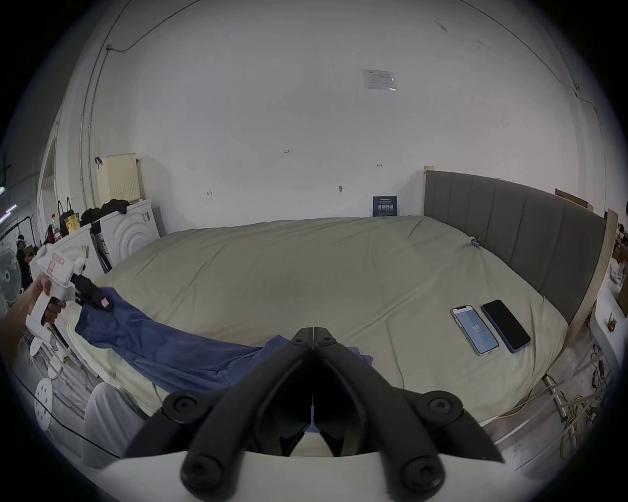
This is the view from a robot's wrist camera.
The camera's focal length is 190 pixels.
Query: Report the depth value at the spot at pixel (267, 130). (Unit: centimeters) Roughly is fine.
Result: 105
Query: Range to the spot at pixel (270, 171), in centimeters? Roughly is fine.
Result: 117
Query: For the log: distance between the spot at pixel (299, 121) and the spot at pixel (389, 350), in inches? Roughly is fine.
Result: 51
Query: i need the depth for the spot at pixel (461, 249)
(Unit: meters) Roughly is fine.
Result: 0.56
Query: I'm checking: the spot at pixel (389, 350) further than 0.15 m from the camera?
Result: Yes.
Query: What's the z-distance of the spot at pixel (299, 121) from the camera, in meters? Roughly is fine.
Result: 1.02
